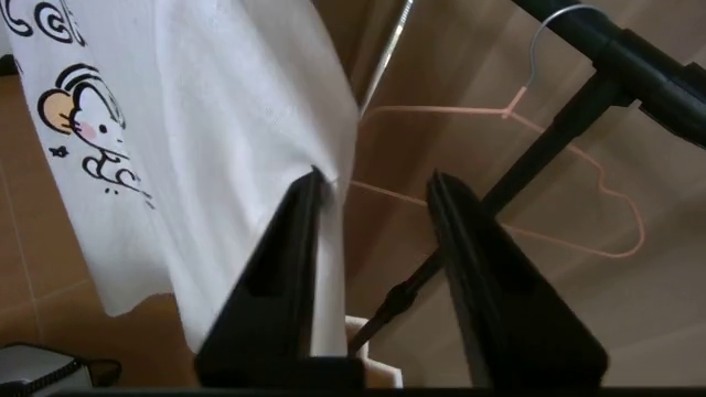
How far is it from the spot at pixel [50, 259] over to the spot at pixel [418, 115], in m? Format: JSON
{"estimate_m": 1.213}
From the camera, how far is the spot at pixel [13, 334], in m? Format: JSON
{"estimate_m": 0.955}
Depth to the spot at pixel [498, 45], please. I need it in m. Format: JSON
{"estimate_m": 0.550}
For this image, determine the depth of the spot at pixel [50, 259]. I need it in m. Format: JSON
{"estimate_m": 1.107}
